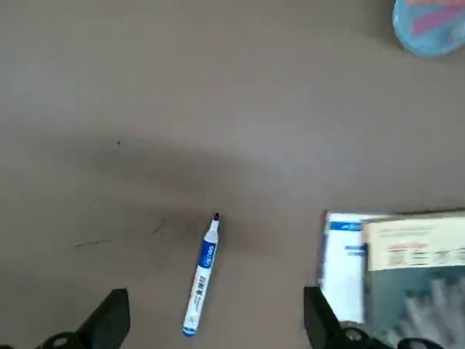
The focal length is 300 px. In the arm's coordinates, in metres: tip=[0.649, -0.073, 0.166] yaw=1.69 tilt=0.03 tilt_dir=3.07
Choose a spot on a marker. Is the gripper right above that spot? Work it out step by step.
Marker: pixel (211, 238)
Spot straight below the gripper: (227, 224)
Gap right in the picture ≈ -0.017 m
Gap up in the picture ≈ -0.012 m
Picture right, in the arm's axes = (cos(yaw), sin(yaw)) = (cos(1.69), sin(1.69)) = (-0.119, 0.993)
Picture up, in the arm's axes = (-sin(yaw), cos(yaw)) = (-0.993, -0.119)
Move = gap right × picture right + gap up × picture up = -0.017 × (-0.119, 0.993) + (-0.012) × (-0.993, -0.119) = (0.014, -0.015) m
New position = tip + move = (0.649, -0.073) + (0.014, -0.015) = (0.663, -0.088) m
Distance to move = √(0.014² + (-0.015)²) = 0.021 m
Lined up (within 0.02 m)? 0.021 ≥ 0.02, so no
